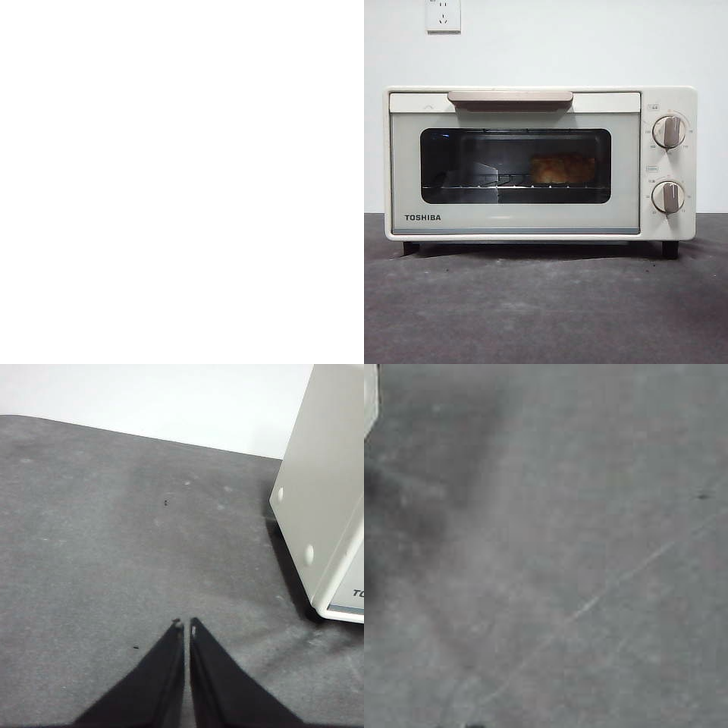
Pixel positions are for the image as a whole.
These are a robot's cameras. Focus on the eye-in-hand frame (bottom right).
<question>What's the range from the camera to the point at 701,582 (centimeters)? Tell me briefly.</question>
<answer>From where the picture was taken, the point at 701,582 is about 37.4 centimeters away.</answer>
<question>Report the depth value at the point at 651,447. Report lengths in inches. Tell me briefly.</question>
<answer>Looking through the camera, the point at 651,447 is about 19.5 inches away.</answer>
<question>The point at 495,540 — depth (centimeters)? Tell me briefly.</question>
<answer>The point at 495,540 is at a depth of 38.8 centimeters.</answer>
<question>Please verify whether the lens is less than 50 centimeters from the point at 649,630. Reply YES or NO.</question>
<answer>YES.</answer>
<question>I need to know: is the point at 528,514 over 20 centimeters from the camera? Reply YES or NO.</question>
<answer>YES.</answer>
